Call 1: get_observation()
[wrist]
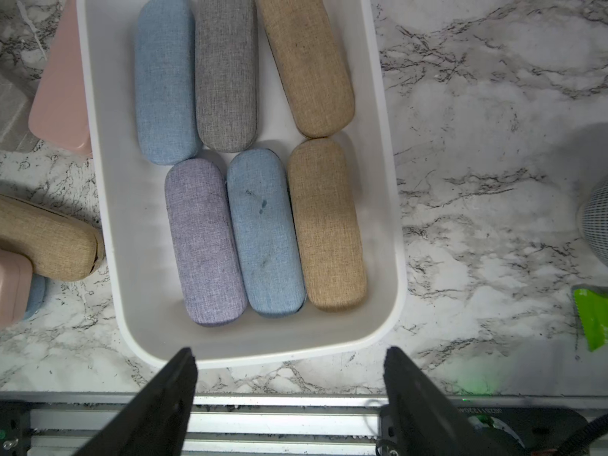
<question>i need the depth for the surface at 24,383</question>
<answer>29.6 cm</answer>
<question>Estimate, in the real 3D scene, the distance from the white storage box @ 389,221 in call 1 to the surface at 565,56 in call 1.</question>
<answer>26.9 cm</answer>
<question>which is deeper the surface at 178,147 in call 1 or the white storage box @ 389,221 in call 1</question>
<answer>The surface at 178,147 in call 1</answer>
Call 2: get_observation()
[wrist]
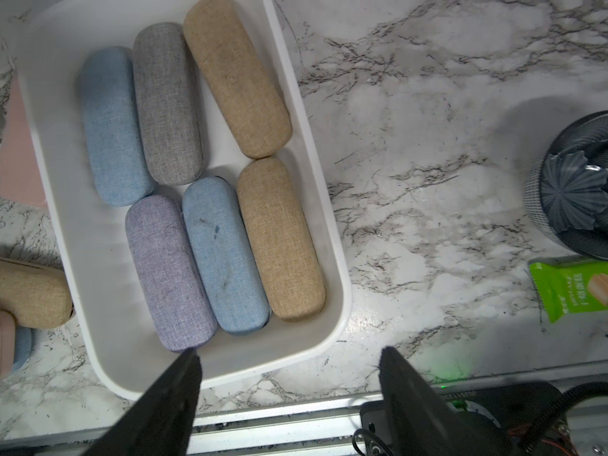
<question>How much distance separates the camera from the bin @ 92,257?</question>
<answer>24.9 cm</answer>
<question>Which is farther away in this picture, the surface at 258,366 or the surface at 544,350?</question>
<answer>The surface at 544,350</answer>
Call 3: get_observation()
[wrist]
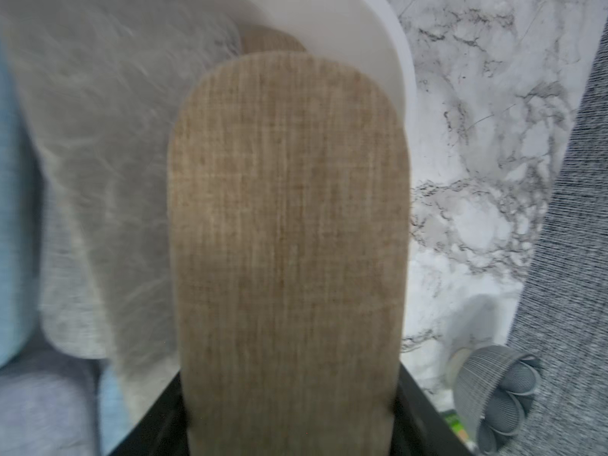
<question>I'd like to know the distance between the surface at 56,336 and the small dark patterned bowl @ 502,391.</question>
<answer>45.5 cm</answer>
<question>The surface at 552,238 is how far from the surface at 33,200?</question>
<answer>55.1 cm</answer>
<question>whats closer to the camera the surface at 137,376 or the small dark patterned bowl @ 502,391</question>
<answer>The surface at 137,376</answer>
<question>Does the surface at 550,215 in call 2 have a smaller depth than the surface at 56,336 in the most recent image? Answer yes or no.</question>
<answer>No</answer>
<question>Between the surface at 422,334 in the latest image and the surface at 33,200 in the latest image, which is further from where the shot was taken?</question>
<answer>The surface at 422,334 in the latest image</answer>
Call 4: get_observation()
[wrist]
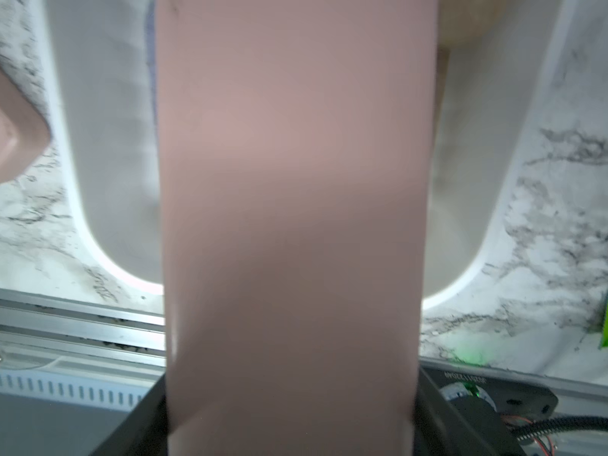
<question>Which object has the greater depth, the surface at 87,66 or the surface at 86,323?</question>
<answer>The surface at 86,323</answer>
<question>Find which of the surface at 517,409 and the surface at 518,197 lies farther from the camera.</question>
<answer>The surface at 517,409</answer>
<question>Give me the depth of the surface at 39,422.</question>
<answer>28.1 cm</answer>
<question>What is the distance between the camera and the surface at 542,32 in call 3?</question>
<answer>28.4 cm</answer>
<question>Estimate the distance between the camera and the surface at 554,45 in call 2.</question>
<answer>28.1 cm</answer>
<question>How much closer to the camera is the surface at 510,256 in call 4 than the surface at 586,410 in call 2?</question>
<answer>4.1 cm</answer>
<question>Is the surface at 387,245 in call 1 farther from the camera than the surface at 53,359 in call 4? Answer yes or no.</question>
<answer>No</answer>
